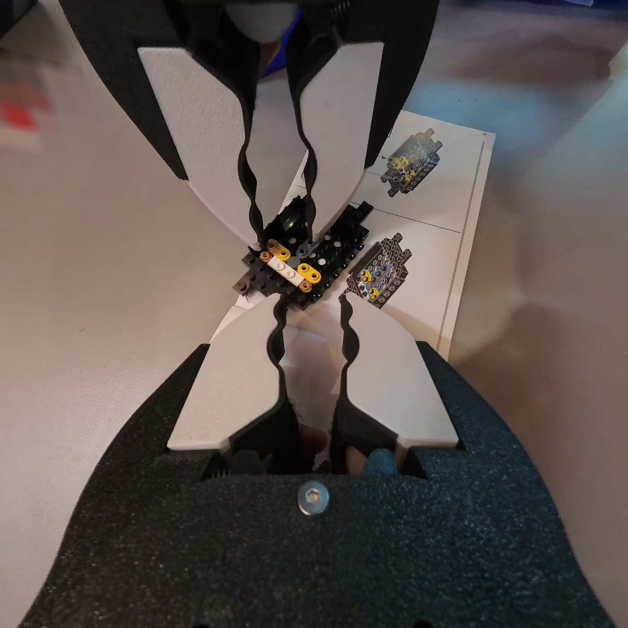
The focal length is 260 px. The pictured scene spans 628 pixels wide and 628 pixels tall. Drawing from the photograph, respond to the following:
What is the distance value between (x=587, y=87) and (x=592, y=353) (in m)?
0.224

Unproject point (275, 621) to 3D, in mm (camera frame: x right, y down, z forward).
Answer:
(-5, 43, 37)

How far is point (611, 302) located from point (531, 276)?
1.91 inches

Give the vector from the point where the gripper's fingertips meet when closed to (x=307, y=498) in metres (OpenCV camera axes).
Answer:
(-0.001, 0.045, -0.093)

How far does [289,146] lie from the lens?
0.648ft

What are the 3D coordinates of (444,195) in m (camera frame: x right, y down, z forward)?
(0.091, -0.082, 0.183)

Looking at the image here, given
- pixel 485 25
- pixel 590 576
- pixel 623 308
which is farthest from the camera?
pixel 485 25

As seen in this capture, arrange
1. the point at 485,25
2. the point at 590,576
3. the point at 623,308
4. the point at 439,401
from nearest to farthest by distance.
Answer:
1. the point at 439,401
2. the point at 590,576
3. the point at 623,308
4. the point at 485,25

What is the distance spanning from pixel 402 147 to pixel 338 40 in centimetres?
13.9

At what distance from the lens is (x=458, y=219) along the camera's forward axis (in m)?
0.178

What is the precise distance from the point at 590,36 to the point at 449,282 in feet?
0.927

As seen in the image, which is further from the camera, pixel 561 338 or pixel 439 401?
pixel 561 338

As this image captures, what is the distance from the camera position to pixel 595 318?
0.159 m

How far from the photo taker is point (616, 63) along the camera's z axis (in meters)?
0.222

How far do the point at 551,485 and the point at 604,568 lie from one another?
3.8 centimetres

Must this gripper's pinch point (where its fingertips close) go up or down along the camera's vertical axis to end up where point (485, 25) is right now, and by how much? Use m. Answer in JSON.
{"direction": "up", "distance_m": 0.250}

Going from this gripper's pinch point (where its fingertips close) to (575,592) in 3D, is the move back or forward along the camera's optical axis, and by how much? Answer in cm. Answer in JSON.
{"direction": "back", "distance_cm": 10.3}

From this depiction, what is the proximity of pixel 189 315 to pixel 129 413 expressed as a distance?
2.41 inches

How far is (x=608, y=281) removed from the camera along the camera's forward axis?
0.545 ft

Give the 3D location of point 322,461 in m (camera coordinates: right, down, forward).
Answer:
(0.004, 0.076, 0.136)

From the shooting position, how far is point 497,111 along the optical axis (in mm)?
207

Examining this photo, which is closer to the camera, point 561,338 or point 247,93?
point 247,93

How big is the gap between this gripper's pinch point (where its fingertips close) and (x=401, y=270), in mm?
63

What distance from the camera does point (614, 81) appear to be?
21.6cm

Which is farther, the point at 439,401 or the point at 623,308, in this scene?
the point at 623,308

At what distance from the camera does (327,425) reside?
5.56 inches

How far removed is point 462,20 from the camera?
23.8cm
